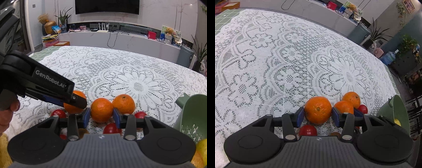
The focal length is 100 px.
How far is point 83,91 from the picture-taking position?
0.240 metres

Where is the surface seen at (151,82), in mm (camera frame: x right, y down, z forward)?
(150, -13, 268)

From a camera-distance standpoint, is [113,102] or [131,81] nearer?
[113,102]

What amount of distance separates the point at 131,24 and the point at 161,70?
1613 millimetres

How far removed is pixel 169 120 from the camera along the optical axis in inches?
6.63

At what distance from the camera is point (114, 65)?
13.44 inches

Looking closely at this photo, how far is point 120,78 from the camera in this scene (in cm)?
27.9

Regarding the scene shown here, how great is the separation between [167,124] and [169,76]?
0.699ft

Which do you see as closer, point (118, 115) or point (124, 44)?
point (118, 115)

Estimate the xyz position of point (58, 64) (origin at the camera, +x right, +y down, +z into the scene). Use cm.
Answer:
(-17.8, -9.2, 35.9)

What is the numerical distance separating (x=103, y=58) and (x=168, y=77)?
0.883 ft

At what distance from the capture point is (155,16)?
1.163 m

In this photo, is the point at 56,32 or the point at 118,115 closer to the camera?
the point at 118,115

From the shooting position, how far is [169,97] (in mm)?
217

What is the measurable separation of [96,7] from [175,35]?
151.3cm

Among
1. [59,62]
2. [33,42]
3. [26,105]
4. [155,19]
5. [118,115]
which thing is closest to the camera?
[118,115]

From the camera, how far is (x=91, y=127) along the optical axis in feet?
0.549

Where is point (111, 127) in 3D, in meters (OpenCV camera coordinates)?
(0.014, 0.062, 0.139)

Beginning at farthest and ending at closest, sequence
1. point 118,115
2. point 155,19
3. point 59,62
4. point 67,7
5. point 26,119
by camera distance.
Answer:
point 67,7 → point 155,19 → point 59,62 → point 26,119 → point 118,115

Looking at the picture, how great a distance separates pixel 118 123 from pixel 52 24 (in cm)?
248.6

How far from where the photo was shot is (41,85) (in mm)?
72

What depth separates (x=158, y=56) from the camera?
4.562 feet

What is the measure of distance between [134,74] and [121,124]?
0.232 meters
